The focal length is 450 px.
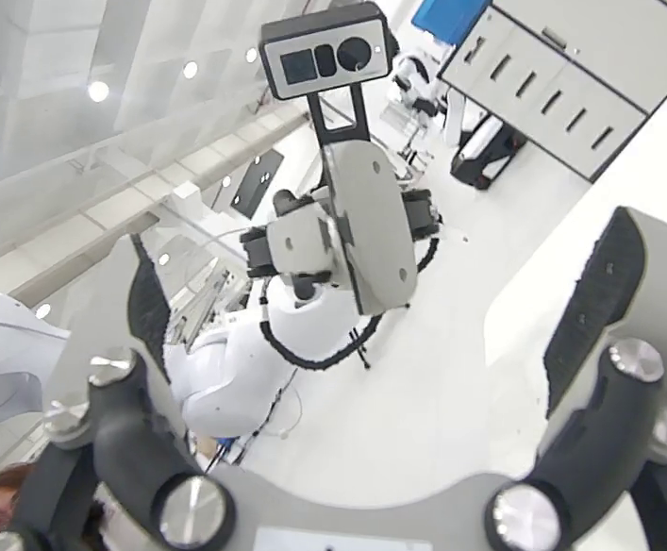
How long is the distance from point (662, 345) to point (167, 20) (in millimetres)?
4892

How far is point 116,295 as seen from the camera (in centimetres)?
10.2

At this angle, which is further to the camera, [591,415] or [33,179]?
[33,179]

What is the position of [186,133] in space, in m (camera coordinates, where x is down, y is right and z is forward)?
(-1.683, -1.699, 5.244)

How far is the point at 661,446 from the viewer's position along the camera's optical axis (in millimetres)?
73

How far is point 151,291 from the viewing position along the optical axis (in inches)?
4.38

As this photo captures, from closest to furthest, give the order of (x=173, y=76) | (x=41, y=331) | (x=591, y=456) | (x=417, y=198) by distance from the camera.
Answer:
(x=591, y=456), (x=417, y=198), (x=41, y=331), (x=173, y=76)

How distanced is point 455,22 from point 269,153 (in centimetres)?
400.8

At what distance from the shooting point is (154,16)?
3.87 meters

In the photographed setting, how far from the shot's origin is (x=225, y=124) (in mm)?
5655

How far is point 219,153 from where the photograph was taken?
5426mm

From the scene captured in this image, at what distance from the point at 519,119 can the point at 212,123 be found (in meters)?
4.43

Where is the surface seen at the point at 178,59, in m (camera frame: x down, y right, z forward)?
(-2.213, -1.563, 4.435)

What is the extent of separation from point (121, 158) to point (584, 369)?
519.4 cm

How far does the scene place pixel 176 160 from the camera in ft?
17.34

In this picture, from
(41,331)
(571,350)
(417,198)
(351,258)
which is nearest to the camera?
(571,350)

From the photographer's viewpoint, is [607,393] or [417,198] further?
[417,198]

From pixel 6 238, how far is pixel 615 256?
4907mm

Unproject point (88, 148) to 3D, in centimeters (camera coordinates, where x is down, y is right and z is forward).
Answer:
(-118.4, -227.5, 415.1)

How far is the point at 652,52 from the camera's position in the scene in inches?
59.28

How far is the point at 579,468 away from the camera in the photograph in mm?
65

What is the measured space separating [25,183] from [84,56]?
120.5 cm

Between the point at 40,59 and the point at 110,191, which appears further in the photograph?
the point at 110,191
